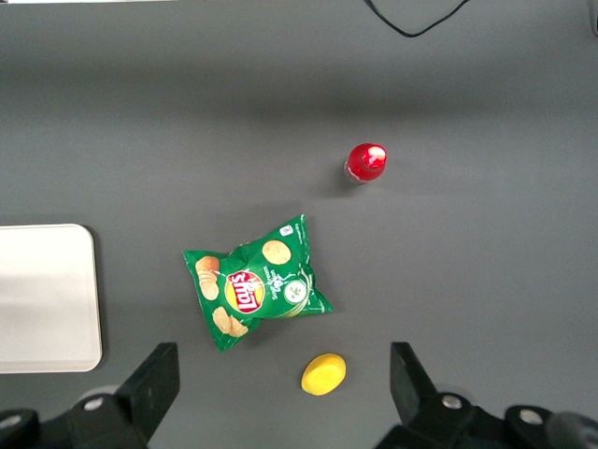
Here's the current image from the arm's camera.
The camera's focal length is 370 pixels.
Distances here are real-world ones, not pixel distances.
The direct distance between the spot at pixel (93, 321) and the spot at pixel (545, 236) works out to 753 mm.
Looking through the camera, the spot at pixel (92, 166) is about 600 mm away.
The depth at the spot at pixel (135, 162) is 599 mm.
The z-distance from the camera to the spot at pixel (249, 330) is 558 mm.
